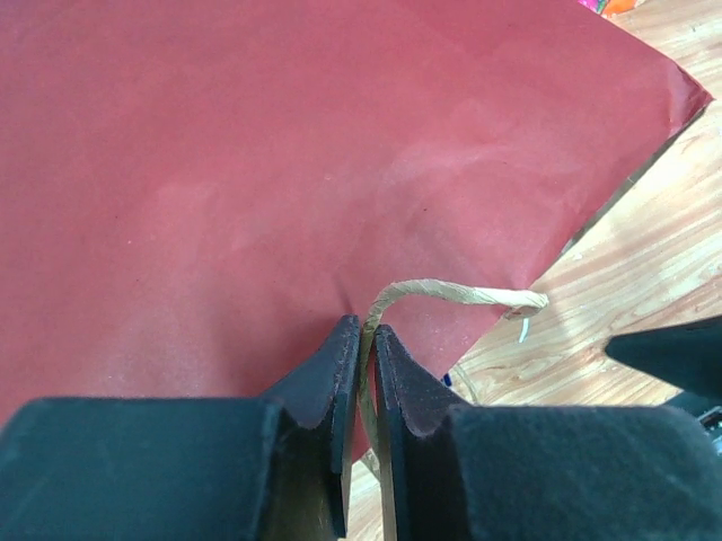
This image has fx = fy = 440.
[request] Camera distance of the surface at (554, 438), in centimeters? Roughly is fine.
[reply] 3 cm.
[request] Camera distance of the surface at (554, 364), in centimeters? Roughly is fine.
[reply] 34 cm.
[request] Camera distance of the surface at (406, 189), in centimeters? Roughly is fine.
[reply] 17 cm.
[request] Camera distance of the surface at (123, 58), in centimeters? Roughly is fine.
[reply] 17 cm.
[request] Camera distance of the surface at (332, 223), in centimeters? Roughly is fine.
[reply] 16 cm.
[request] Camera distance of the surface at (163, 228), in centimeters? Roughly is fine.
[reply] 15 cm.
